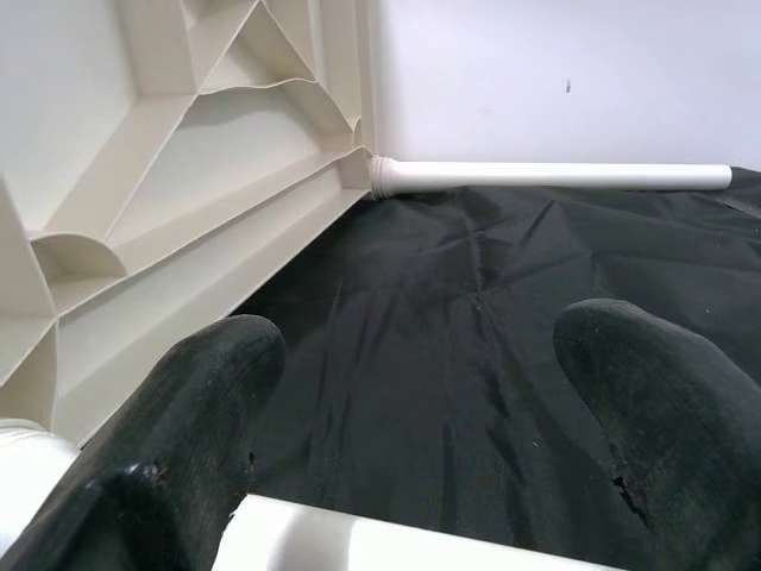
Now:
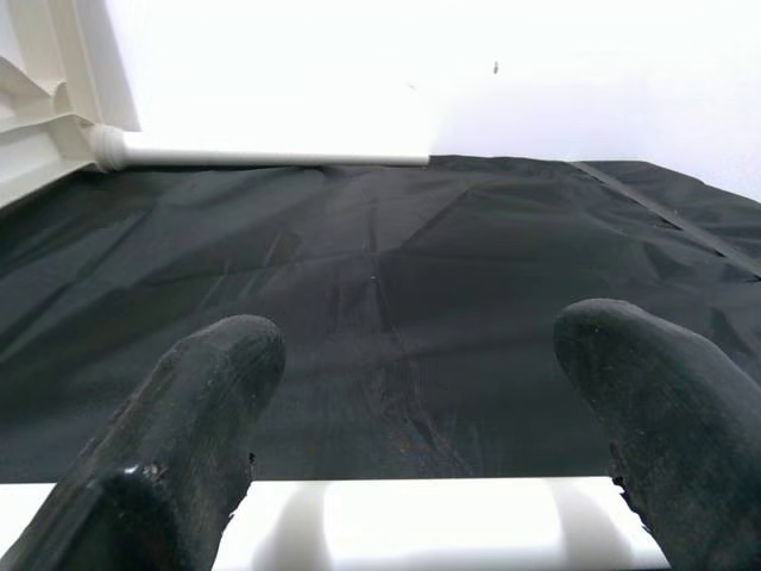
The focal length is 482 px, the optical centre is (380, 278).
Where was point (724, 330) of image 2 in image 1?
out of view
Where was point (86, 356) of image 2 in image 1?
hidden
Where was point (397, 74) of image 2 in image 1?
[475, 101]
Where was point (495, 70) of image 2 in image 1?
[572, 89]
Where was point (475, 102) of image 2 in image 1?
[552, 122]
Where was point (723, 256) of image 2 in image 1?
out of view
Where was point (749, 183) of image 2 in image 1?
out of view
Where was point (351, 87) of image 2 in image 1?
[431, 117]
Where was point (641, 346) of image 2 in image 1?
on the gripper
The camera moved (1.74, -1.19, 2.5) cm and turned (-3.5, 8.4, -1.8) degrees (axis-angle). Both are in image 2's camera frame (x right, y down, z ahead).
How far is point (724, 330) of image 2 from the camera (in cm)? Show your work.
In image 1: out of view, so can't triangulate
Estimated depth ~ 25.4 cm
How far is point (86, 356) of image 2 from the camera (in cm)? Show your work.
In image 1: hidden, so can't triangulate
Estimated depth ~ 21.5 cm
